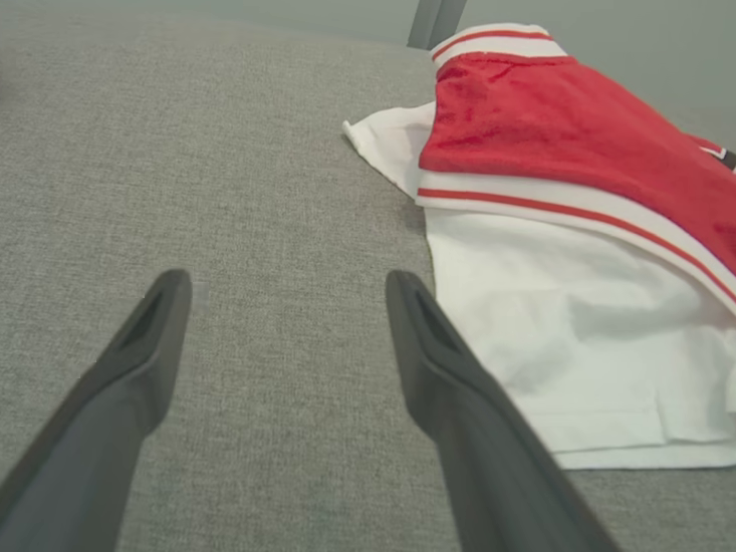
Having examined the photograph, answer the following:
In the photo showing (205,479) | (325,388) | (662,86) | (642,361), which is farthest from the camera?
(662,86)

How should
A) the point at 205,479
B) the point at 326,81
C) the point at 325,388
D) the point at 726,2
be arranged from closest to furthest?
1. the point at 205,479
2. the point at 325,388
3. the point at 326,81
4. the point at 726,2

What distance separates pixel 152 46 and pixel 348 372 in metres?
0.273

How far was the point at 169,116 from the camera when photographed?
0.249 m

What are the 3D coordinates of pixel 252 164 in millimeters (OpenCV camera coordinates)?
(-57, -56, 237)

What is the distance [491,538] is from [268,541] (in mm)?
95

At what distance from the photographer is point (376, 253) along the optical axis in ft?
0.711

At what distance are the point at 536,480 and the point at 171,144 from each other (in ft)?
0.730

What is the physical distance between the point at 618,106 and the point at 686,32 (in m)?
0.717

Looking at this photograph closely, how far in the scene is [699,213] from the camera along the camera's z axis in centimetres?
22.5

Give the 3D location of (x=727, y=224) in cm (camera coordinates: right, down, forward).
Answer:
(14.6, -2.2, 22.7)

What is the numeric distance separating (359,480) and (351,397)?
1.04 inches

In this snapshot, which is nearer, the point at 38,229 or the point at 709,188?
the point at 38,229

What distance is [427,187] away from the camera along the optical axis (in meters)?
0.221

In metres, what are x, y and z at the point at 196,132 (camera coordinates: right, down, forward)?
(-0.090, -0.075, 0.244)

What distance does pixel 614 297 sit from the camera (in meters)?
0.211

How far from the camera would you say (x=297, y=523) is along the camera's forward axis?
14.4cm

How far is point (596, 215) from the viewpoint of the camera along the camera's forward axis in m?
0.217

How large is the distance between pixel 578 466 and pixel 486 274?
0.254ft

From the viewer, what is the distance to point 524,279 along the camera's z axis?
0.215 meters

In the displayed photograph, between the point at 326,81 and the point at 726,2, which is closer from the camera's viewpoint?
the point at 326,81

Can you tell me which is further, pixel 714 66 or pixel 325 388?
pixel 714 66

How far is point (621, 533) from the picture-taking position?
0.171m
